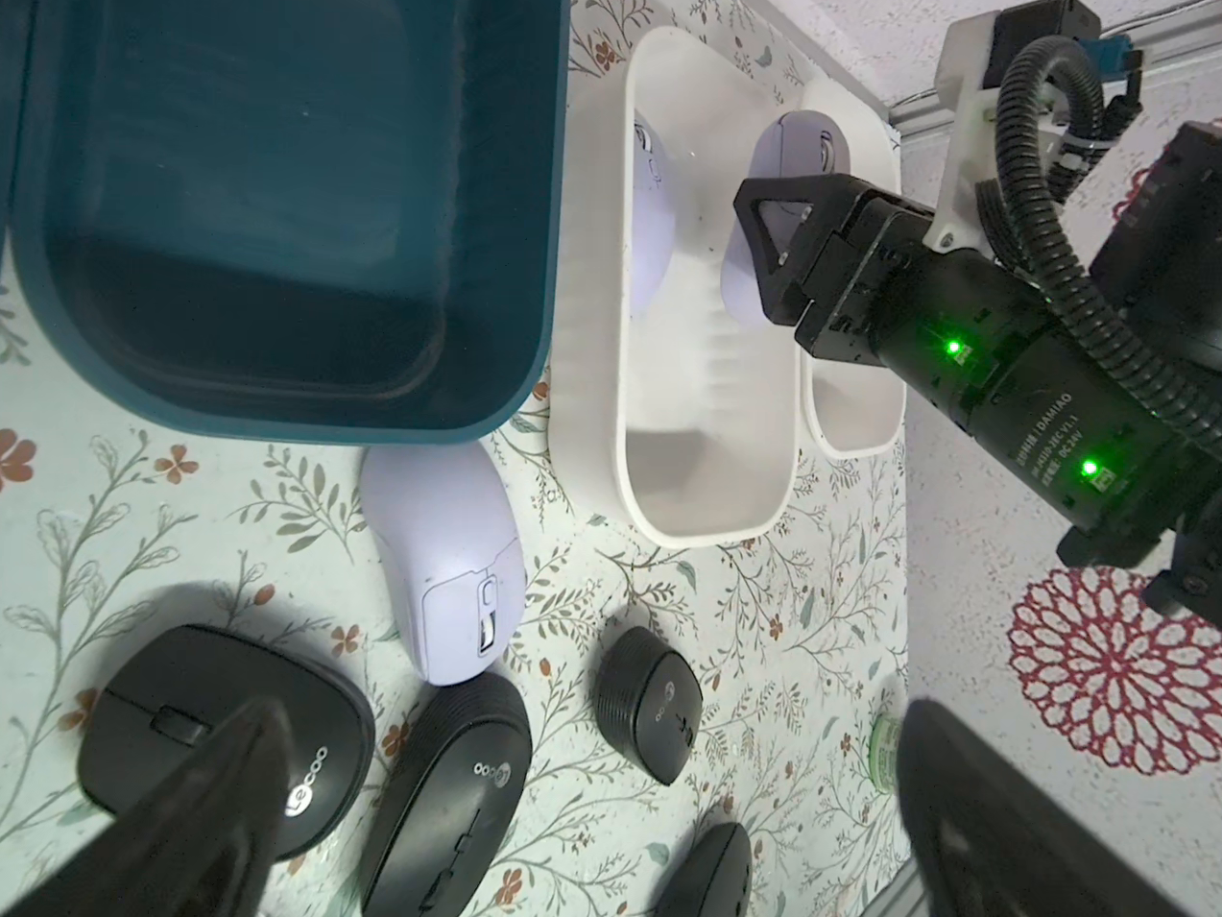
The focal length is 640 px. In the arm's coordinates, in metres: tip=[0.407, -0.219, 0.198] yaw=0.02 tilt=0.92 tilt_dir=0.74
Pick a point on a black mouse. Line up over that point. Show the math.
Black mouse: at (465, 760)
Where the gripper would land: (225, 550)
Offset right in the picture: about 0.085 m
Offset up in the picture: about -0.088 m
Picture right, in the arm's axes = (cos(yaw), sin(yaw)) = (cos(0.02), sin(0.02)) = (1.000, 0.020)
Picture up, in the arm's axes = (-sin(yaw), cos(yaw)) = (-0.020, 1.000)
Move = offset right * picture right + offset up * picture up = 0.085 * (1.000, 0.020) + (-0.088) * (-0.020, 1.000) = (0.087, -0.086) m
Goal = tip + move = (0.407, -0.219) + (0.087, -0.086) = (0.494, -0.305) m
Length of the move = sqrt(0.087^2 + (-0.086)^2) = 0.122 m
Lined up to begin with (within 0.02 m)? 0.122 >= 0.02, so no
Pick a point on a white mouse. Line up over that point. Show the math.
White mouse: at (432, 495)
Where the gripper would land: (225, 550)
Offset right in the picture: about 0.067 m
Offset up in the picture: about 0.016 m
Picture right, in the arm's axes = (cos(yaw), sin(yaw)) = (cos(0.02), sin(0.02)) = (1.000, 0.020)
Picture up, in the arm's axes = (-sin(yaw), cos(yaw)) = (-0.020, 1.000)
Move = offset right * picture right + offset up * picture up = 0.067 * (1.000, 0.020) + 0.016 * (-0.020, 1.000) = (0.067, 0.017) m
Goal = tip + move = (0.407, -0.219) + (0.067, 0.017) = (0.474, -0.202) m
Length of the move = sqrt(0.067^2 + 0.017^2) = 0.069 m
Lined up to begin with (within 0.02 m)? 0.069 >= 0.02, so no
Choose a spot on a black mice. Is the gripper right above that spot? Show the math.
Black mice: at (650, 699)
Where the gripper would land: (225, 550)
Offset right in the picture: about 0.201 m
Offset up in the picture: about -0.097 m
Picture right, in the arm's axes = (cos(yaw), sin(yaw)) = (cos(0.02), sin(0.02)) = (1.000, 0.020)
Picture up, in the arm's axes = (-sin(yaw), cos(yaw)) = (-0.020, 1.000)
Move = offset right * picture right + offset up * picture up = 0.201 * (1.000, 0.020) + (-0.097) * (-0.020, 1.000) = (0.203, -0.093) m
Goal = tip + move = (0.407, -0.219) + (0.203, -0.093) = (0.610, -0.312) m
Length of the move = sqrt(0.203^2 + (-0.093)^2) = 0.223 m
Lined up (within 0.02 m)? 0.223 >= 0.02, so no
